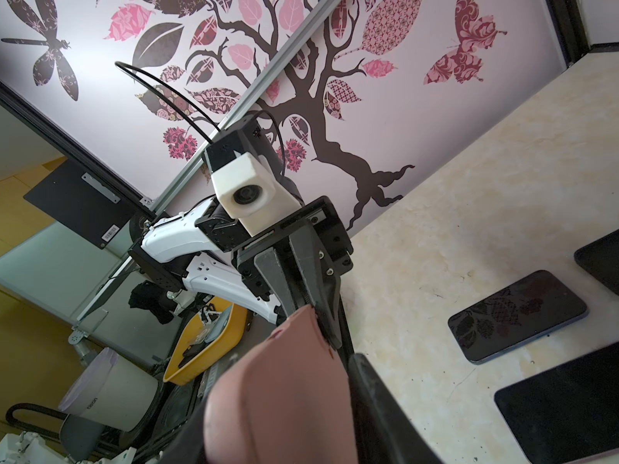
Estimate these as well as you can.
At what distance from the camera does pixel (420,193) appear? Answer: 65.9cm
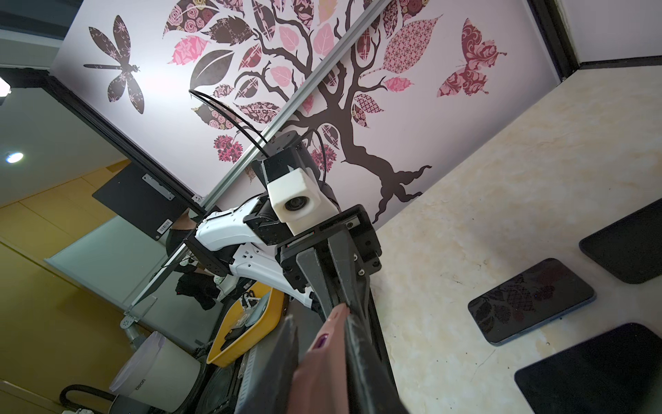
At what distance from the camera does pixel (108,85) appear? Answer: 63.4cm
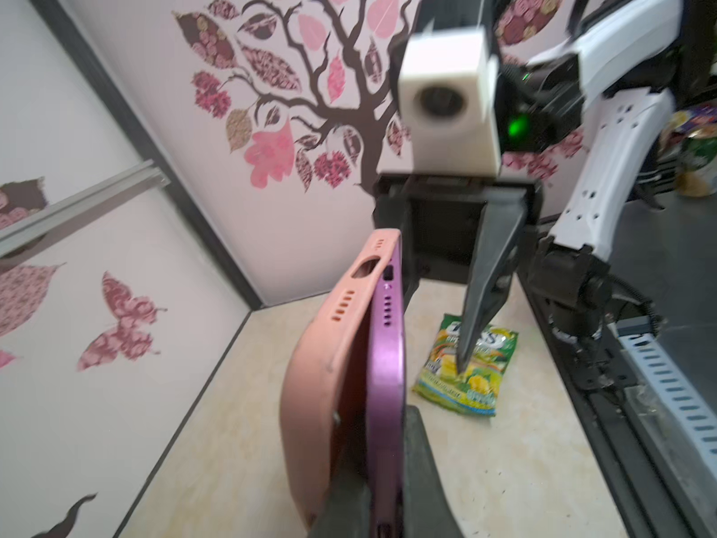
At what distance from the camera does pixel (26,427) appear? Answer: 50.3cm
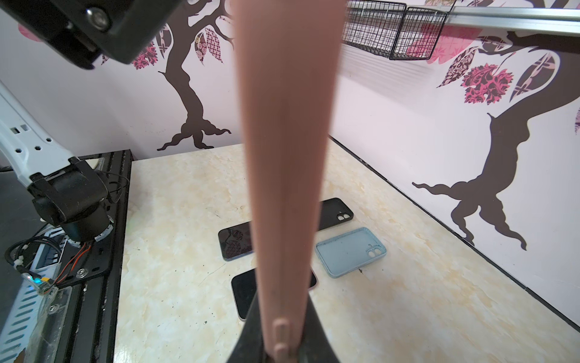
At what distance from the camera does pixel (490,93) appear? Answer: 44.6cm
